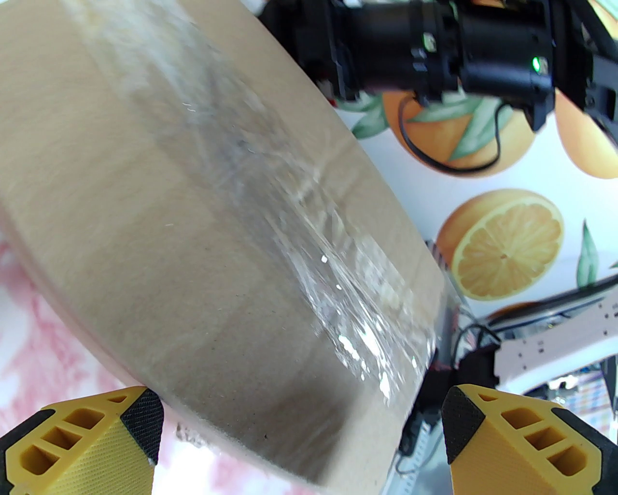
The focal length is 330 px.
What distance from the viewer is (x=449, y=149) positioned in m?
0.494

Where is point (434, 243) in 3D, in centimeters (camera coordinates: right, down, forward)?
(27.3, -1.2, 62.9)

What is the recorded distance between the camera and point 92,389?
6.58 inches

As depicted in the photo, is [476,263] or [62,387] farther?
[476,263]

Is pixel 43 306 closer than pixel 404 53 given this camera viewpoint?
No

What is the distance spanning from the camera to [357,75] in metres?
0.153

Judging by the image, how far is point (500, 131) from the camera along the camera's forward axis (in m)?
0.428

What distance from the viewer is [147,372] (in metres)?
0.080

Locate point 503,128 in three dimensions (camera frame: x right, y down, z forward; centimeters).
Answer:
(32.9, -19.7, 42.2)

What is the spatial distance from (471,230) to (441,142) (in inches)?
7.56

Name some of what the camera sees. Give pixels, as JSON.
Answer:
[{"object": "clear tape", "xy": [314, 232]}]

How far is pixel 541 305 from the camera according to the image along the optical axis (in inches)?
23.32

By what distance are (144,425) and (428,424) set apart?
487 mm

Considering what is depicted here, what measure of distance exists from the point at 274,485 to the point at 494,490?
0.249 metres

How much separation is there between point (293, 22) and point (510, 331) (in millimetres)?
796

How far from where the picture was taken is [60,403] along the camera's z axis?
6.4cm

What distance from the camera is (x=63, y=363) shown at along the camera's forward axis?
0.158 metres

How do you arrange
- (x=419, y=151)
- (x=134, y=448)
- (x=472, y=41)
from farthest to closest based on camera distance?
(x=419, y=151) > (x=472, y=41) > (x=134, y=448)
